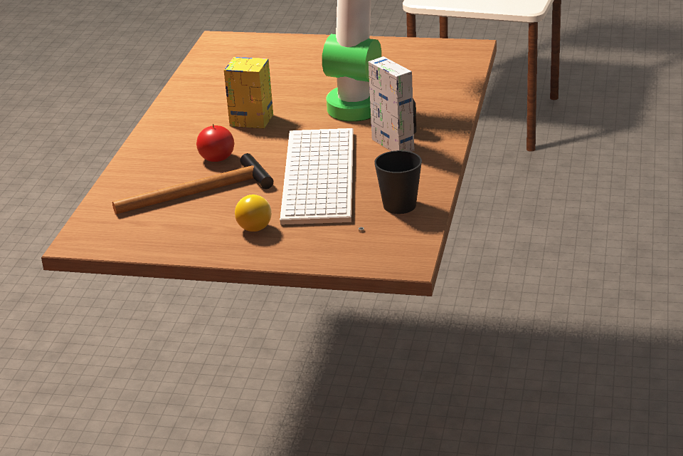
What depth does the camera see the box at (391, 105) at?
a. 1.28m
b. 2.71m

b.

I want to know how far the point at (306, 359) is from the box at (391, 105).
a. 1.59m
b. 0.97m

b.

I need to know which of the cup at (398, 179) and the point at (306, 359) is farther from the camera.
a. the point at (306, 359)
b. the cup at (398, 179)

a.

The hammer at (198, 186) and the point at (138, 55): distance?
a. 0.57m
b. 2.64m
c. 1.23m

b.

Looking at this photo, what's the depth of the hammer at (198, 186)?
a. 4.01m
b. 6.08m
c. 1.74m
d. 2.64m

d.

I'm checking: the point at (304, 167) further than 5.8m from the camera?
a. No
b. Yes

a.

Check whether the distance from the camera to the ball at (252, 213) is below 1.7m.
a. Yes
b. No

b.

